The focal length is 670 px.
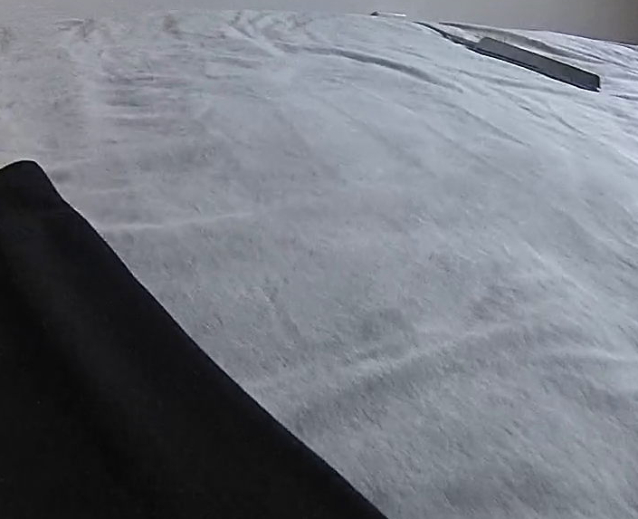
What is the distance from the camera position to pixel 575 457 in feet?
0.713

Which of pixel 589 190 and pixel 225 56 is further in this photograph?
pixel 225 56

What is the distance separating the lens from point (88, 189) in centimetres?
35.8

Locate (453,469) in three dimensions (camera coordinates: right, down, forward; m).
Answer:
(0.043, 0.068, 0.209)

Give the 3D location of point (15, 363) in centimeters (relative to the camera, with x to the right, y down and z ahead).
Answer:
(-10.2, 2.9, 20.6)

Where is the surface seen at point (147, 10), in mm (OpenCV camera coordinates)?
(-375, -523, 1315)

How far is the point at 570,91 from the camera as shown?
0.732 metres

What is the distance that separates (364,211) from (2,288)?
0.196 metres

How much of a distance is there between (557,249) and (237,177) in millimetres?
185

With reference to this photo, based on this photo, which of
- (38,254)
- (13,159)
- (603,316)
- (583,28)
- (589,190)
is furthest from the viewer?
(583,28)

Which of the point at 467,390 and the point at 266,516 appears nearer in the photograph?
the point at 266,516

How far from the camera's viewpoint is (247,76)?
0.555m

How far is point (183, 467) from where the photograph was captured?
0.177m

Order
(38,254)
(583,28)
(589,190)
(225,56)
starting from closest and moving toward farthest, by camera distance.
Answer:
(38,254) < (589,190) < (225,56) < (583,28)

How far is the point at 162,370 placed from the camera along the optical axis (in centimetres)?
21.6

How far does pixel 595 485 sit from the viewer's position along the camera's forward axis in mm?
206

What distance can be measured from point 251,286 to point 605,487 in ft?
0.544

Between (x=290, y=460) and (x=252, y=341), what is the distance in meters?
0.078

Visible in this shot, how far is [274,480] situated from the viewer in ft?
0.578

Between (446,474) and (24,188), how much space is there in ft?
0.862

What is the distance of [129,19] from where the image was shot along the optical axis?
672 mm
